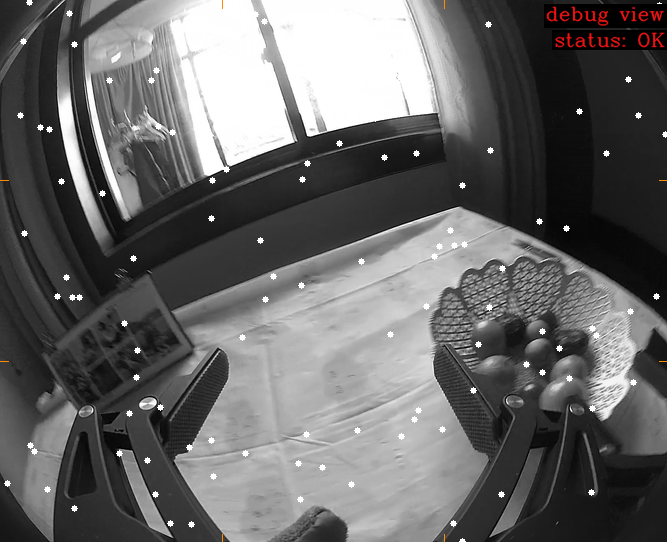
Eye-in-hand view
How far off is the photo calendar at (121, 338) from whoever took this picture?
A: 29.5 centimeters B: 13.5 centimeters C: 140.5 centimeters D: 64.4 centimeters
A
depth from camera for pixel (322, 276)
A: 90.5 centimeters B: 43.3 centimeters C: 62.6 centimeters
B
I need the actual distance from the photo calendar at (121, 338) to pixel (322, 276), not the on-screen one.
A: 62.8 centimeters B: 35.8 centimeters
B
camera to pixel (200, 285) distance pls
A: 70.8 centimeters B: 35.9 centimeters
A
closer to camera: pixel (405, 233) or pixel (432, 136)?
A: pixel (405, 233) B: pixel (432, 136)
A
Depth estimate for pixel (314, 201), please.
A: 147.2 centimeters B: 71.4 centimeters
B
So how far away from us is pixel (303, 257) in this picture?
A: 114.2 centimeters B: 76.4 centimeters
B
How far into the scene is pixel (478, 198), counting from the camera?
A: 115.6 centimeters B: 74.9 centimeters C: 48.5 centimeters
B
